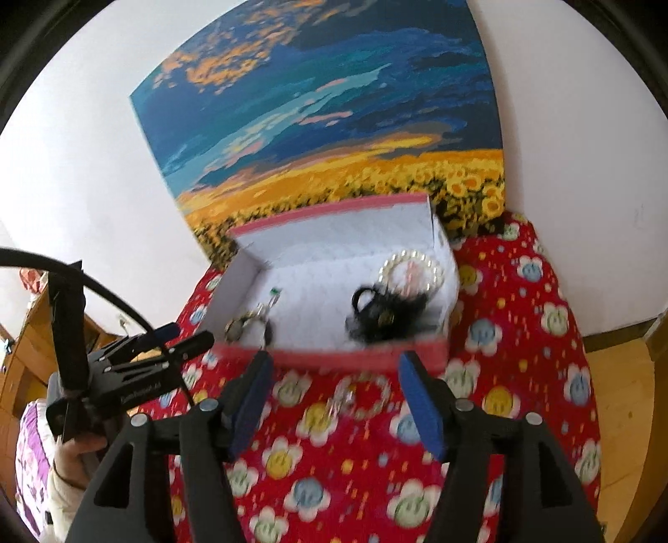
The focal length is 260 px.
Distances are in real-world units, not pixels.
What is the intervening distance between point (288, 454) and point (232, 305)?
224 mm

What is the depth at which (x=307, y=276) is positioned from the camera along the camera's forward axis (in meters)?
0.36

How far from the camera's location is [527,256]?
0.830 ft

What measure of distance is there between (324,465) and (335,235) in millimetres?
269

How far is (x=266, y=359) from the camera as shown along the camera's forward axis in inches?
4.17

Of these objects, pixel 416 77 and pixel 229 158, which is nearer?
pixel 416 77

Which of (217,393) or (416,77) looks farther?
(217,393)

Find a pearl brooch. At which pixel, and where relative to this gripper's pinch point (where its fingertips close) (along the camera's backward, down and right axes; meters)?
(359, 397), offset (-0.091, 0.063, 0.021)

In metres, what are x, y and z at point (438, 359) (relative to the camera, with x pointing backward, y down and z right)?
(-0.199, 0.060, 0.088)

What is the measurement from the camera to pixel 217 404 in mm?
74

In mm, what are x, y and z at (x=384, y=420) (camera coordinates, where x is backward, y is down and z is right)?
(-199, 114, 43)

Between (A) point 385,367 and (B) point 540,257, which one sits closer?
(A) point 385,367

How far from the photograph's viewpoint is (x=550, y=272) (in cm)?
22.8

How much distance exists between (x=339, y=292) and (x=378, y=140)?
0.19 m

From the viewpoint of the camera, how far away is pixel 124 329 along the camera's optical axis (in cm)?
117.8

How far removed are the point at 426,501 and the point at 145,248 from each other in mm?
784

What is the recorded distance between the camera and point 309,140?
27.4 cm

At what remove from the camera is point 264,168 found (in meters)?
0.31
